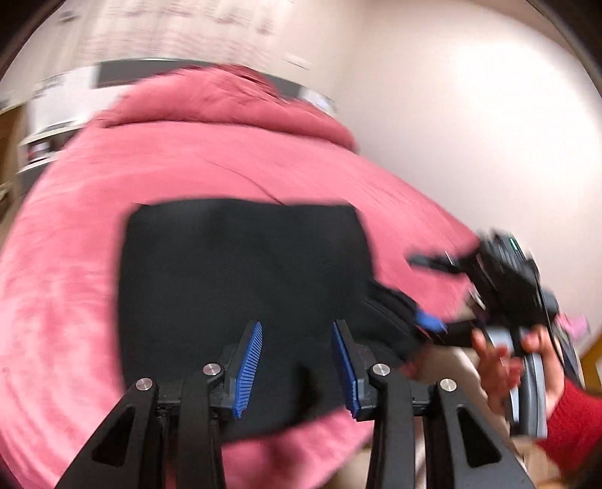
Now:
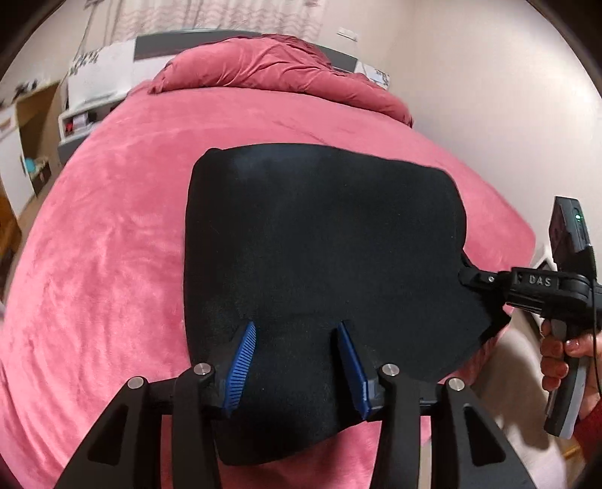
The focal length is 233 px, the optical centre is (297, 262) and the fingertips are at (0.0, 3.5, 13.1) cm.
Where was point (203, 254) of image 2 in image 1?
[135, 296]
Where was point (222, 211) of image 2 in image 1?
[150, 261]
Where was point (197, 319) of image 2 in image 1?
[131, 351]
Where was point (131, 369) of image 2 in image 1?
[86, 391]
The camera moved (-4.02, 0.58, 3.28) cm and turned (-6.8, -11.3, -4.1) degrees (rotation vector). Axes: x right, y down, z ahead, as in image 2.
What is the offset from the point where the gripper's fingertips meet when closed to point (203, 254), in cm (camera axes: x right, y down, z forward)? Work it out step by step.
Same point in image 1: (135, 296)
Lens distortion: too large to triangulate
Estimated depth ~ 14.2 cm
Right of the camera ~ -6.0 cm
Down from the camera ~ -0.5 cm
Offset = (right, down, depth) - fingertips = (-6.0, -0.5, 14.2) - (0.0, 3.5, 13.1) = (-6.0, -4.0, 1.1) cm
Between the fingers? no
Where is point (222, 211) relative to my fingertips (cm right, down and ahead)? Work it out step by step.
Same point in image 1: (150, 261)
Lens distortion: too large to triangulate
Estimated depth ~ 15.2 cm
Right of the camera ~ -5.1 cm
Down from the camera ~ -3.5 cm
Offset = (right, down, depth) - fingertips = (-5.1, -3.5, 15.2) - (0.0, 3.5, 13.1) = (-5.1, -7.0, 2.1) cm
Between the fingers? no
